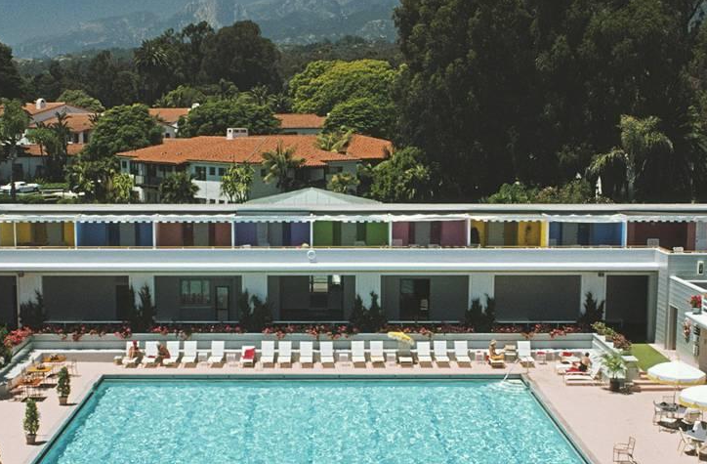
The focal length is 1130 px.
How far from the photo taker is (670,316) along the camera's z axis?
118ft

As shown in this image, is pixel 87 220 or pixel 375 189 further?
pixel 375 189

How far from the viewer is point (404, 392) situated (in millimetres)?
33083

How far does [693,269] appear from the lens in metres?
36.3

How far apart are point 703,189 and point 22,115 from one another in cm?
4502

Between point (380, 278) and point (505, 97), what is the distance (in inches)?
755

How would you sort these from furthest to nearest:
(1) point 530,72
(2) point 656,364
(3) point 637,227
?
1. (1) point 530,72
2. (3) point 637,227
3. (2) point 656,364

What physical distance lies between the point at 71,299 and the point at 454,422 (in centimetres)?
1580

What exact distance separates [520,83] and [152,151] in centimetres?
3118

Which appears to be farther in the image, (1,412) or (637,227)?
(637,227)

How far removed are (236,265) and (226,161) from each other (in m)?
33.6

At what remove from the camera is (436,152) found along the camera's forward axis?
2259 inches

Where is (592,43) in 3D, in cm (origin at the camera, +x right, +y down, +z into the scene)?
(1100, -868, 5266)

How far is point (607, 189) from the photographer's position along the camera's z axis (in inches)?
2150

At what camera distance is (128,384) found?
33408 millimetres

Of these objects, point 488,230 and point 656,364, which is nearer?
point 656,364

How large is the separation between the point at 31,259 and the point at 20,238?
5.55ft

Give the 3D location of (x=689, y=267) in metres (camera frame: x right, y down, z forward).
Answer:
(10.74, 1.14, 36.33)

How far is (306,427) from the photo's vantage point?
29178mm

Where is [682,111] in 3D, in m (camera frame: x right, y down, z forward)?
(16.17, -5.90, 56.27)

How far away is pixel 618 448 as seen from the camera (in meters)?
26.0

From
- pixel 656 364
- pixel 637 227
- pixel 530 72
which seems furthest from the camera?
pixel 530 72

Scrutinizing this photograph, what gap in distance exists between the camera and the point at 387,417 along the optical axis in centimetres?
3028
